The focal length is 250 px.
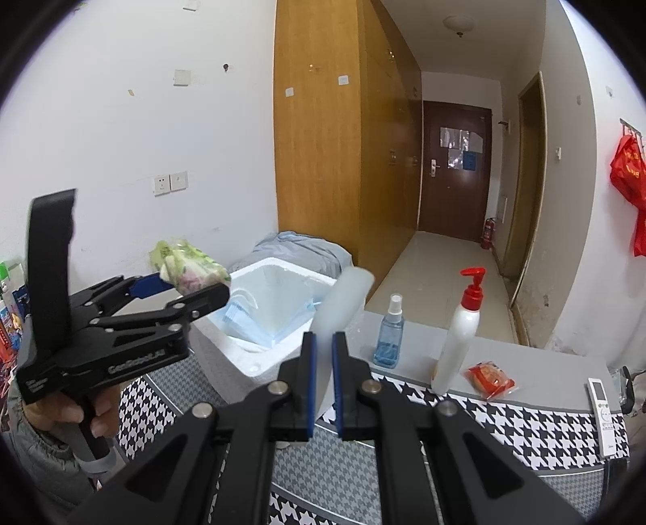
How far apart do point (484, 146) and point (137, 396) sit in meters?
4.021

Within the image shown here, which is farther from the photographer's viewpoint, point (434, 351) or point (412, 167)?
point (412, 167)

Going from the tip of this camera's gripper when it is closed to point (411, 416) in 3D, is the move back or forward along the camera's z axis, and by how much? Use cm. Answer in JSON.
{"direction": "back", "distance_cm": 6.6}

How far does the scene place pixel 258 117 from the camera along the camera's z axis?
4.062 ft

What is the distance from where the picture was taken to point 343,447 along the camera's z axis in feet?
0.852

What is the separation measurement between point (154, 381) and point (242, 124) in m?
1.340

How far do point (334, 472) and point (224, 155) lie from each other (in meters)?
1.370

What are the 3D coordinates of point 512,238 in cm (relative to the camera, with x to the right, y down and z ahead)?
(201.8, -38.8, 206.0)

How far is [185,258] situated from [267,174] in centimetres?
144.0

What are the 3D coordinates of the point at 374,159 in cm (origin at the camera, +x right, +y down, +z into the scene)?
(31.5, -71.7, 139.9)

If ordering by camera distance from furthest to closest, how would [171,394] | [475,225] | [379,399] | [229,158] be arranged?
1. [475,225]
2. [229,158]
3. [171,394]
4. [379,399]

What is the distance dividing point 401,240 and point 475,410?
2.485m

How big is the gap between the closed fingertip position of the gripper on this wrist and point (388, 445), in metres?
0.078

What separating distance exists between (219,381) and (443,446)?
285 mm

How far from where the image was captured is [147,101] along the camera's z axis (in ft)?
2.131

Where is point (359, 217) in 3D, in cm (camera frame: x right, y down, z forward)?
(20.7, -33.0, 138.2)

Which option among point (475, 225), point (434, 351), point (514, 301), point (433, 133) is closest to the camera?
point (434, 351)

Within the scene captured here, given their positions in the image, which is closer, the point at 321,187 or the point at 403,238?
the point at 321,187

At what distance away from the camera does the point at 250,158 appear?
129.6 centimetres

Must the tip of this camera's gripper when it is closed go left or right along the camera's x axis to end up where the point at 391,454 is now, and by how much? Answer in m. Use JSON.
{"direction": "right", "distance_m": 0.017}

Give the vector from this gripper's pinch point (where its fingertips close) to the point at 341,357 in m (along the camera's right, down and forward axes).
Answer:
(0.007, -0.002, -0.030)

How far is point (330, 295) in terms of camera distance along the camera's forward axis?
136mm

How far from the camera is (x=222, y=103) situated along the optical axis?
990 millimetres

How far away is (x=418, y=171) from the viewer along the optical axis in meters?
3.041

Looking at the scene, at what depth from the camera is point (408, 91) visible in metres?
1.981

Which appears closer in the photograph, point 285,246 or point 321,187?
point 321,187

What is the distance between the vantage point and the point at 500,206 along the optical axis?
261.9cm
